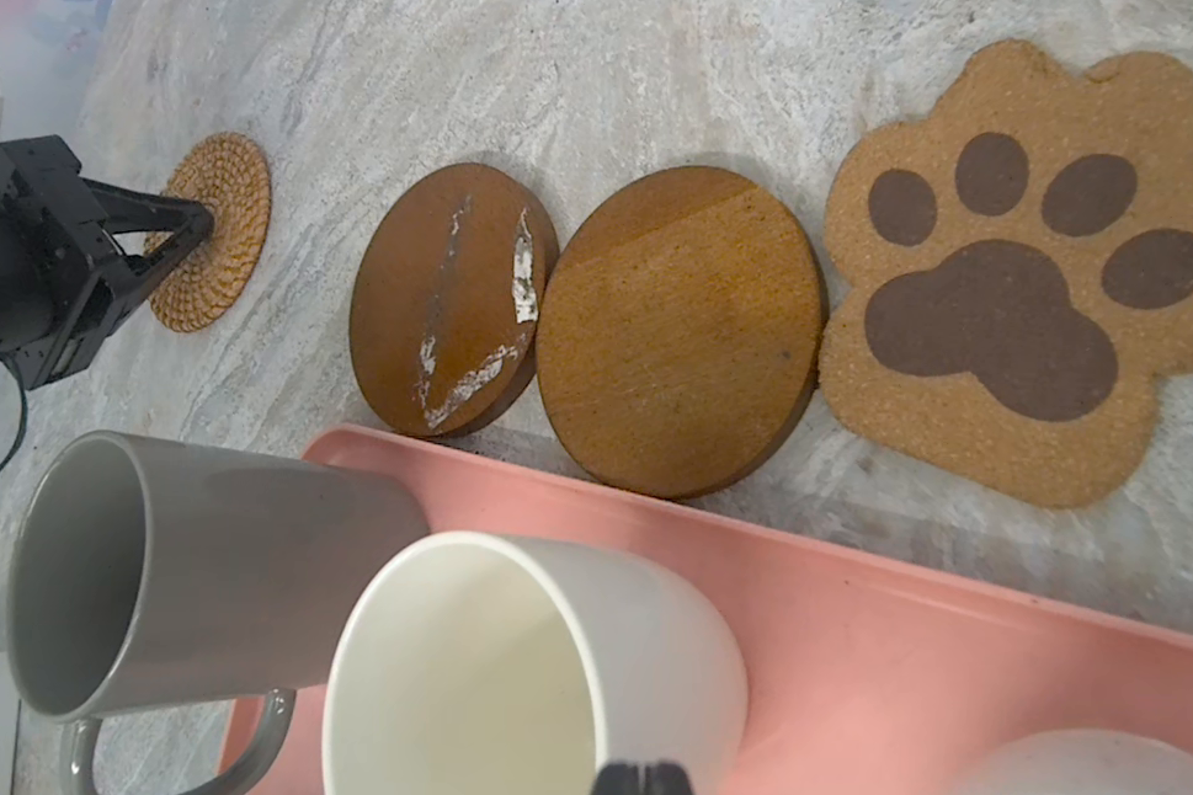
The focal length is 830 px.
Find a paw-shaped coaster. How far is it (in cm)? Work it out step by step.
Pixel: (1059, 265)
Endpoints: (960, 473), (1124, 55)
Apparent size = sqrt((1124 - 960)^2 + (473 - 55)^2) = 449 px
Physical size: about 11.9 cm
Distance from the camera = focal length * physical size / apparent size = 830 * 11.9 / 449 = 22.0 cm
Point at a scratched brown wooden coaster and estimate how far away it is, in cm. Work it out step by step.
Pixel: (681, 321)
Endpoints: (653, 494), (708, 167)
Apparent size = sqrt((708 - 653)^2 + (494 - 167)^2) = 332 px
Physical size: about 10.7 cm
Distance from the camera = focal length * physical size / apparent size = 830 * 10.7 / 332 = 26.8 cm
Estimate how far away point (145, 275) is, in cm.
39.5
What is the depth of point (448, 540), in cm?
18.9
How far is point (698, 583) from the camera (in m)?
0.27
